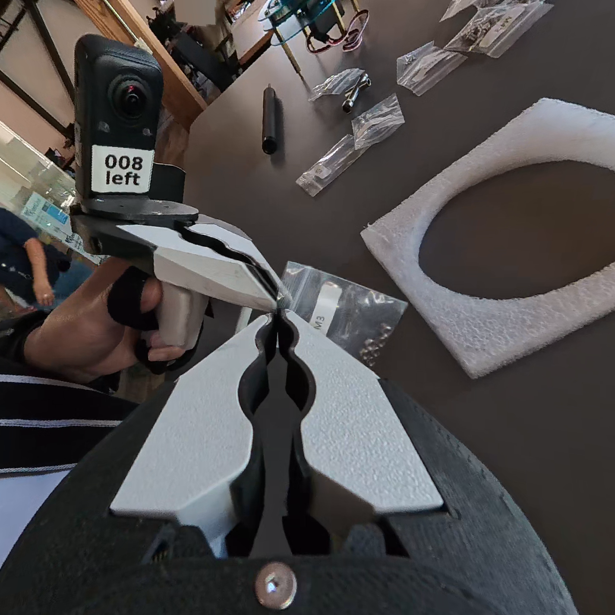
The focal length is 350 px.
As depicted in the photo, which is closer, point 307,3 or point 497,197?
point 497,197

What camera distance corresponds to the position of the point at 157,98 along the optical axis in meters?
0.216

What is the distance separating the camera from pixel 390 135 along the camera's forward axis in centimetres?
29.8

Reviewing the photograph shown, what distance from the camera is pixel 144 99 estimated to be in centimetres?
21.2

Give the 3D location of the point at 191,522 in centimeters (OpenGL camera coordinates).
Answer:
(-2.2, -4.0, -5.8)

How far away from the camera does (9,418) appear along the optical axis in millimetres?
186

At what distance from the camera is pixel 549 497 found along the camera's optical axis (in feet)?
0.387

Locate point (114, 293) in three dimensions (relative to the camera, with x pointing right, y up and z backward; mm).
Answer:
(-110, 7, -189)

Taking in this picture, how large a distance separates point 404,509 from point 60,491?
0.066 metres

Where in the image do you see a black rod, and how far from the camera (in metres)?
(269, 118), 0.437 metres

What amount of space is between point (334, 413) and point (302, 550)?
105mm

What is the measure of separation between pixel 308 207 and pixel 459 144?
0.116m

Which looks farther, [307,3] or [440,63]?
[307,3]

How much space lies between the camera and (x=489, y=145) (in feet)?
0.696

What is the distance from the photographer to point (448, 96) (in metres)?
0.283

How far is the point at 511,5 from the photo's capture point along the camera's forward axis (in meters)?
0.294

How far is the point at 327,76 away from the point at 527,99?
27.4 centimetres
